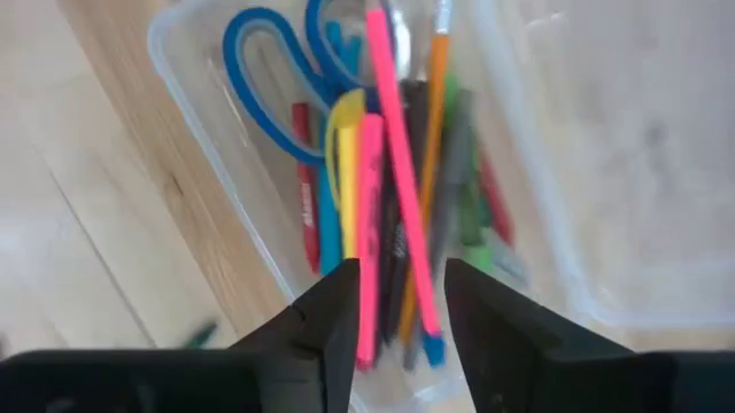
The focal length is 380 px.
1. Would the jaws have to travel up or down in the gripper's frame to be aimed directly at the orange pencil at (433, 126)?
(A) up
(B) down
A
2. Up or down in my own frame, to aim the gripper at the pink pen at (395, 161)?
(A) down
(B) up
B
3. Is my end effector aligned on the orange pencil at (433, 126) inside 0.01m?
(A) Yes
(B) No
B
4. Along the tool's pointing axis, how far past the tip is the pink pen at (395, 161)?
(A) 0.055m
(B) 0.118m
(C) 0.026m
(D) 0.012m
A
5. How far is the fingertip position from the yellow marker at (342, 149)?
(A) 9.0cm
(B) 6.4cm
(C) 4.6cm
B
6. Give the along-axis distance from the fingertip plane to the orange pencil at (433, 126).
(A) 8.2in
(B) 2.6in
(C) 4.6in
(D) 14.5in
B
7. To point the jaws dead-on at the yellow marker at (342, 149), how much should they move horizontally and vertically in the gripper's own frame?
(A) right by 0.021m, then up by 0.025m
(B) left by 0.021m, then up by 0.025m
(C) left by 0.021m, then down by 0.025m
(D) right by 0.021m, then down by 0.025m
B
